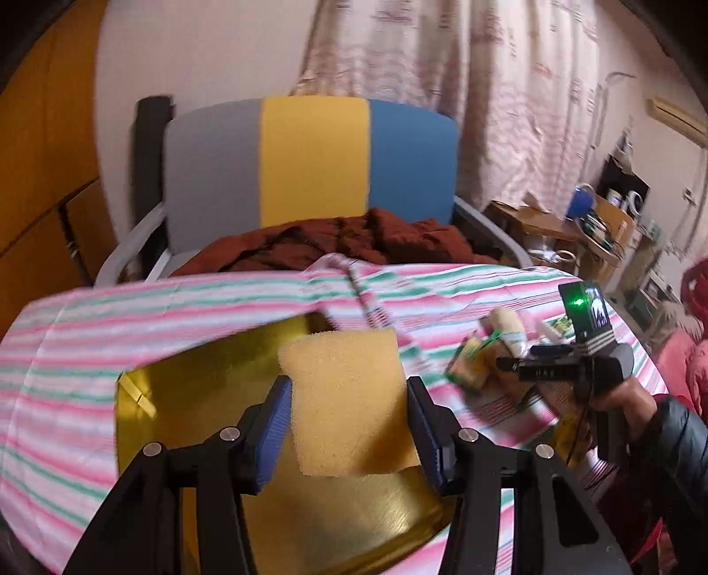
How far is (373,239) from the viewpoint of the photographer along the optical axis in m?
0.773

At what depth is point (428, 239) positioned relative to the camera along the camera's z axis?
1.970 feet

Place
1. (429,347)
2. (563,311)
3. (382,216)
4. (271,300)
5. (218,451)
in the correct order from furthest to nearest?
(382,216) → (563,311) → (271,300) → (429,347) → (218,451)

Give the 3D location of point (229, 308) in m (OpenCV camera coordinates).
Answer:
(-0.182, -0.001, 0.392)

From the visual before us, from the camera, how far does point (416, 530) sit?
18.5 cm

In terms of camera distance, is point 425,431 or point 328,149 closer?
point 425,431

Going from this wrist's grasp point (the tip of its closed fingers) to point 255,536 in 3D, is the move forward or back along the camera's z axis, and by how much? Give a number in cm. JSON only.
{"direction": "forward", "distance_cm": 4.2}

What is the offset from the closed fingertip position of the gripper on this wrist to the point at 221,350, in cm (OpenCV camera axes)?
(-14.7, 1.3, 16.1)

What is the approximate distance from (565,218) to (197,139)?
2.089 metres

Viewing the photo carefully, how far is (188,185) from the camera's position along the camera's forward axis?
0.765m

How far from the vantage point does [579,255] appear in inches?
52.71

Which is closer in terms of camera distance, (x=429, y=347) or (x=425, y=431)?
(x=425, y=431)

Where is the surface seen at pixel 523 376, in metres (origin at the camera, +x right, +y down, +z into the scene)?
(0.192, 0.073, 0.248)

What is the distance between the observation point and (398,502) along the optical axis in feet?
0.689

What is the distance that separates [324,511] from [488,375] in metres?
0.268

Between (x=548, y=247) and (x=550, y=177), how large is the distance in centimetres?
50.8

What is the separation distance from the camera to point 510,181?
93.8 cm

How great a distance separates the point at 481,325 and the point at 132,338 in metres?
0.567

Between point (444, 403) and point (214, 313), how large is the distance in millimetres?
346

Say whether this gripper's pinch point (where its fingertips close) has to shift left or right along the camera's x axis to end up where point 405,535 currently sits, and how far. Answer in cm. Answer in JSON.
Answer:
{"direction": "right", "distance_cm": 5.3}

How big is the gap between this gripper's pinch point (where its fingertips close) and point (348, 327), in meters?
0.250

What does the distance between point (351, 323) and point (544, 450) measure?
0.332 meters

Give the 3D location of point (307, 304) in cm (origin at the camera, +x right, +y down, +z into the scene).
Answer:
(-6.2, -0.7, 41.6)

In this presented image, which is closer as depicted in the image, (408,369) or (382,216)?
(408,369)

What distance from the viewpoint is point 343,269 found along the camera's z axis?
1.607ft

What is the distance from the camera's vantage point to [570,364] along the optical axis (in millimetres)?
199

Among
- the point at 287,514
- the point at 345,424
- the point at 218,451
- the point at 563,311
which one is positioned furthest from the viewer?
the point at 563,311
